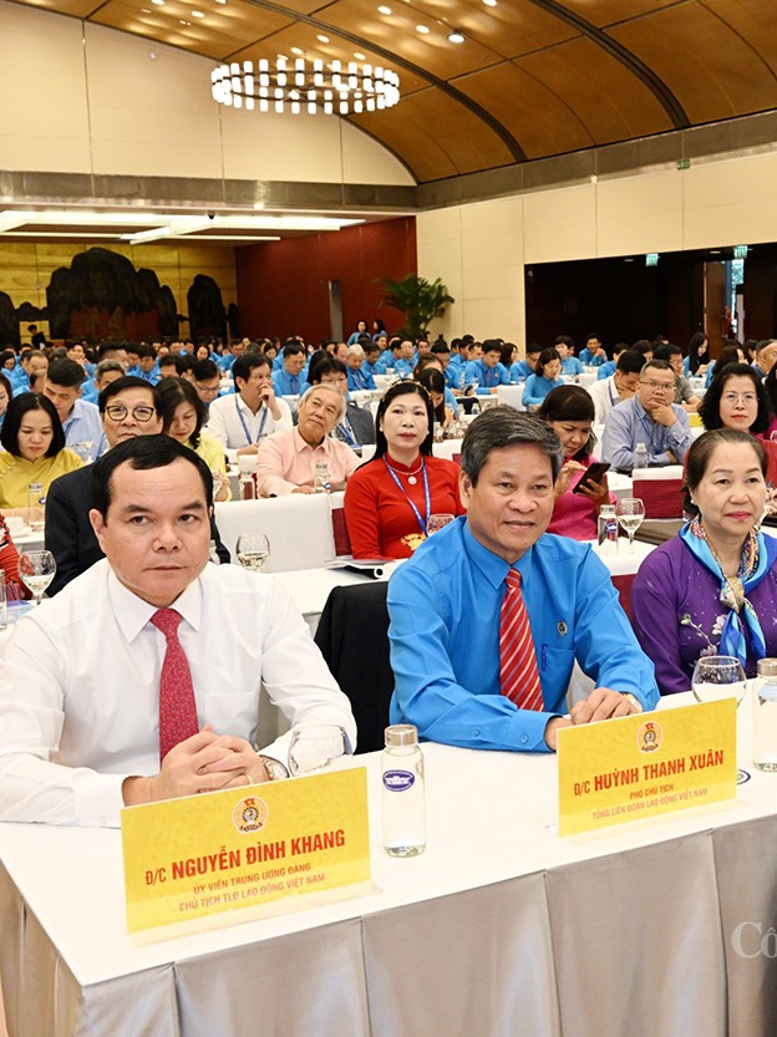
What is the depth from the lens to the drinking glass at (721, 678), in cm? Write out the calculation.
Opposite edges: (692, 678), (746, 678)
True span across the line of sight ≈ 9.1 cm
Span in the image = 746 - 692 = 54 px
Focal length ≈ 1250 px
Depth = focal length × true span / span in the image = 1250 × 9.1 / 54 = 210.6 cm
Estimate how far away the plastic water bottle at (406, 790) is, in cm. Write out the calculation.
Opposite edges: (400, 724), (403, 857)
True span across the line of sight ≈ 17.7 cm
Span in the image = √((403 - 400)² + (857 - 724)²) = 133 px
Depth = focal length × true span / span in the image = 1250 × 17.7 / 133 = 166.4 cm
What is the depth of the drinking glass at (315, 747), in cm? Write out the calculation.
Opposite edges: (288, 750), (349, 750)
True span across the line of sight ≈ 9.0 cm
Span in the image = 349 - 288 = 61 px
Depth = focal length × true span / span in the image = 1250 × 9.0 / 61 = 184.4 cm
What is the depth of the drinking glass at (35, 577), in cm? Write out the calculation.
Opposite edges: (37, 550), (37, 598)
True span across the line of sight ≈ 12.5 cm
Span in the image = 598 - 550 = 48 px
Depth = focal length × true span / span in the image = 1250 × 12.5 / 48 = 325.5 cm
